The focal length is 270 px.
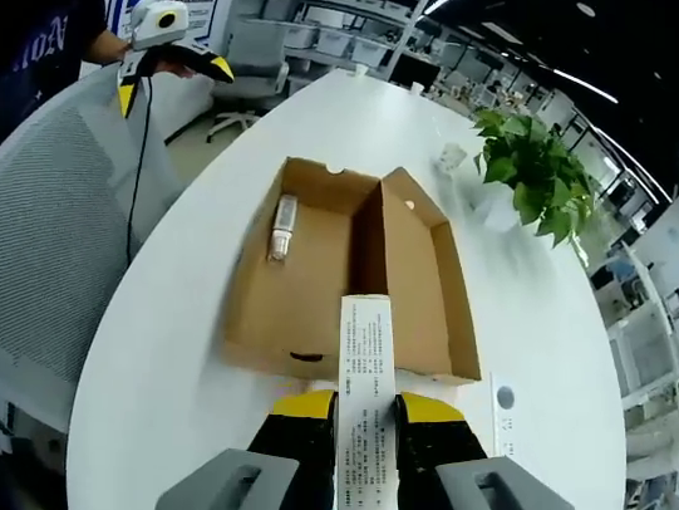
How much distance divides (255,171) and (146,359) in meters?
0.378

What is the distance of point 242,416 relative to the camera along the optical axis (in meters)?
0.231

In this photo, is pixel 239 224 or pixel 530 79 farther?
pixel 530 79

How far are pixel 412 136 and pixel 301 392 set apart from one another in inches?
33.10

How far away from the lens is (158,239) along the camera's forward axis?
334mm

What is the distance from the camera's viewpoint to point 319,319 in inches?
12.83

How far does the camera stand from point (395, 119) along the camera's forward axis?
35.09 inches

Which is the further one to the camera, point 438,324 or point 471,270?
point 471,270

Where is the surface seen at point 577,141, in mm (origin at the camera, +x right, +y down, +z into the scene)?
(5509, -2864, 3943)

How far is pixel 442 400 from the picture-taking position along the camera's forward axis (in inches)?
11.63

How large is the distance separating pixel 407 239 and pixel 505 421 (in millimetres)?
324

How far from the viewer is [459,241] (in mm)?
515

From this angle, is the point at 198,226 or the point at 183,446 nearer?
the point at 183,446

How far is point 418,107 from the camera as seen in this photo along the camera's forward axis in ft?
3.742

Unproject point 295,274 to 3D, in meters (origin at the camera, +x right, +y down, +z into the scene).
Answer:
(-0.060, 0.026, 0.358)

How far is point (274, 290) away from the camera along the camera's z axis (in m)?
0.334

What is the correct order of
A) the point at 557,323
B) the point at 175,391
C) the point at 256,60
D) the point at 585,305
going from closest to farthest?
the point at 175,391
the point at 557,323
the point at 585,305
the point at 256,60

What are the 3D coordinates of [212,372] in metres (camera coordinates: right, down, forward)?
(-0.145, 0.127, 0.252)

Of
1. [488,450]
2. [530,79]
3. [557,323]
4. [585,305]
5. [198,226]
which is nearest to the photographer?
[488,450]

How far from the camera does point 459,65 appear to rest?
4.706 meters

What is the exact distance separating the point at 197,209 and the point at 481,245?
1.866ft

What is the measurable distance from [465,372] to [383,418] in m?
0.257

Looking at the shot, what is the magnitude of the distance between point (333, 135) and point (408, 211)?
360 millimetres
